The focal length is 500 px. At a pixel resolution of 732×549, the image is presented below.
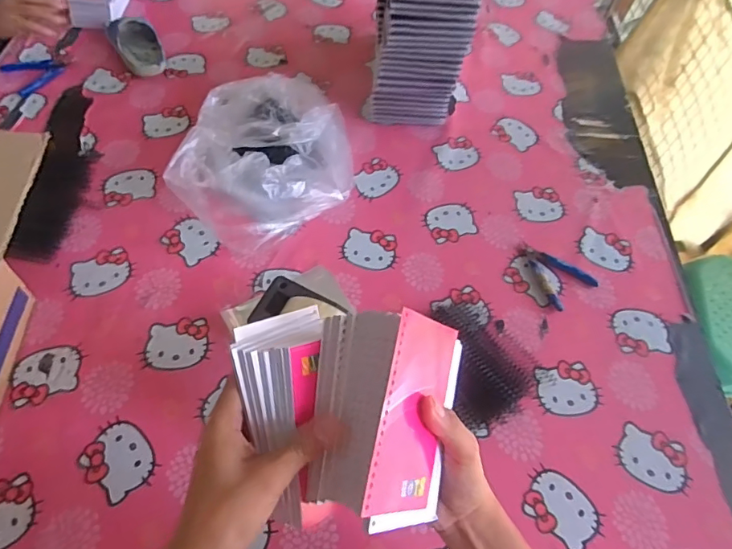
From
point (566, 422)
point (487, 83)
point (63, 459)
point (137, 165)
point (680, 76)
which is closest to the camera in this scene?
point (63, 459)

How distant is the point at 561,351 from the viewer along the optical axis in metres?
0.697

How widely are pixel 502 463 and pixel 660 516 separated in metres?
0.190

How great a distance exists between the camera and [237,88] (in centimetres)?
87.9

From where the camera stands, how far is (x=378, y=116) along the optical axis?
92.2 centimetres

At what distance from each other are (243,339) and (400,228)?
47.6 cm

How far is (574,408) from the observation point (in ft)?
2.153

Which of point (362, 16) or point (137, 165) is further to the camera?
point (362, 16)

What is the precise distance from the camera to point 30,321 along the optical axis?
2.148ft

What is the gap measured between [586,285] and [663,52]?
1.774 meters

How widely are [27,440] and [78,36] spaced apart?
813 mm

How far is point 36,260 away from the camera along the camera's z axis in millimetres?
699

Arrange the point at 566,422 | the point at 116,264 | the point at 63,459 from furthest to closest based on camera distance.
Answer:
the point at 116,264, the point at 566,422, the point at 63,459

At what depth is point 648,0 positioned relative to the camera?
223.8 cm

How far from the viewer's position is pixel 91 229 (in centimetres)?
75.3

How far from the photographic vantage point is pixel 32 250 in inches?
27.87

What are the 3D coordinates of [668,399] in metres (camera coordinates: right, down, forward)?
(0.402, 0.167, 0.671)

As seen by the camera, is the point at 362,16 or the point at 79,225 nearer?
the point at 79,225

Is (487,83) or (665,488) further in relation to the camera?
(487,83)

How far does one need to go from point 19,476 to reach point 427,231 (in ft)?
2.037

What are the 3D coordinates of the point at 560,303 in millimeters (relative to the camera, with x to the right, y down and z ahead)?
(284, 42, 736)

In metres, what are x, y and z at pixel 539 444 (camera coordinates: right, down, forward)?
(0.216, 0.211, 0.623)

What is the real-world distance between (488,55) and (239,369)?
0.974 metres
